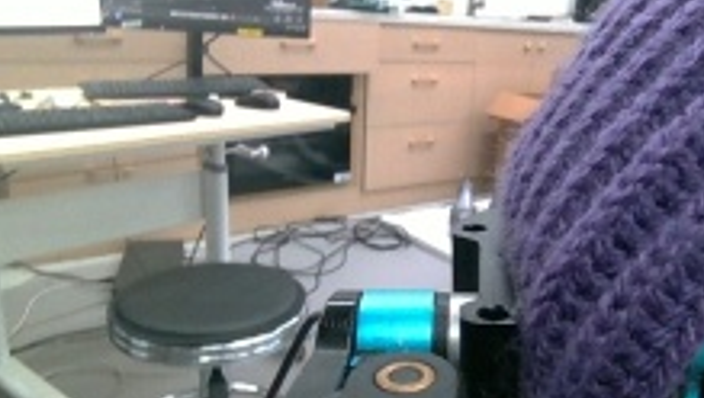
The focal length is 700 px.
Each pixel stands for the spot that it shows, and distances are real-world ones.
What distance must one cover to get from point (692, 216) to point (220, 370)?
45.60 inches

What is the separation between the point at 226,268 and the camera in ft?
4.499

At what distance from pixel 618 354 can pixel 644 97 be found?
0.028m

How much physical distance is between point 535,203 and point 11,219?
1822 millimetres

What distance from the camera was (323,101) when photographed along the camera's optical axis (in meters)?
2.937

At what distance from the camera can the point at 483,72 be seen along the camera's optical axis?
130.03 inches

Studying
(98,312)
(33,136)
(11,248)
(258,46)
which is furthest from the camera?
(258,46)

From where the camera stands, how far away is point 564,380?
0.076m

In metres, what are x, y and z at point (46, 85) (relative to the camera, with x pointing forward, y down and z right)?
(2.401, -0.353, -0.938)

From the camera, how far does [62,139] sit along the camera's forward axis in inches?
53.49

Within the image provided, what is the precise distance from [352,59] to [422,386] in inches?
113.36

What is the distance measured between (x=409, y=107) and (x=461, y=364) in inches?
121.44

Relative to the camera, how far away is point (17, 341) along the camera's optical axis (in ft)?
6.561

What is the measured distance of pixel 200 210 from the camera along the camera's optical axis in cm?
208.4

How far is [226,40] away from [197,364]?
66.18 inches

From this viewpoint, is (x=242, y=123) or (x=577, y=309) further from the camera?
(x=242, y=123)

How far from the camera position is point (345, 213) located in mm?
3107

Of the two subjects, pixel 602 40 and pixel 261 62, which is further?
pixel 261 62

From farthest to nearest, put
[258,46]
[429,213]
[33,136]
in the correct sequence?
[429,213] → [258,46] → [33,136]

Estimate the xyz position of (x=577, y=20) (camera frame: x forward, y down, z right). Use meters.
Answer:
(3.807, -1.002, 1.261)

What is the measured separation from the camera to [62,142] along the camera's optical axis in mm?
1322

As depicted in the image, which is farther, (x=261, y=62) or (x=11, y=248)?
(x=261, y=62)

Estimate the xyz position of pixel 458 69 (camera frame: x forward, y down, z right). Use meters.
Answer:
(3.215, -0.598, 0.496)
